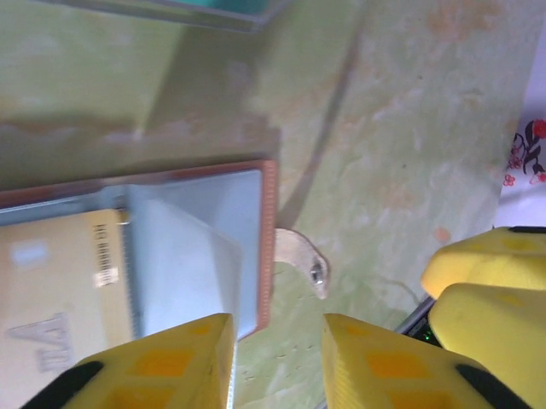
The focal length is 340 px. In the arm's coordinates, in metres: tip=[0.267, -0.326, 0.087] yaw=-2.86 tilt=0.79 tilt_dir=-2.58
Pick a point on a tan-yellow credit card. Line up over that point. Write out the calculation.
Tan-yellow credit card: pixel (60, 285)
Going straight down, the gripper lands at: (174, 242)
Offset right in the image ≈ -0.042 m
Offset up in the image ≈ -0.005 m
Image right, in the arm's axes = (cos(yaw), sin(yaw)) = (cos(-2.86), sin(-2.86)) = (-0.961, -0.278)
Image up, in the arm's axes = (-sin(yaw), cos(yaw)) = (0.278, -0.961)
Move = offset right × image right + offset up × image up = -0.042 × (-0.961, -0.278) + (-0.005) × (0.278, -0.961) = (0.039, 0.016) m
New position = tip + move = (0.267, -0.326) + (0.039, 0.016) = (0.306, -0.310) m
Length of the move = √(0.039² + 0.016²) = 0.042 m
Lined up to begin with (within 0.02 m)? 0.042 ≥ 0.02, so no
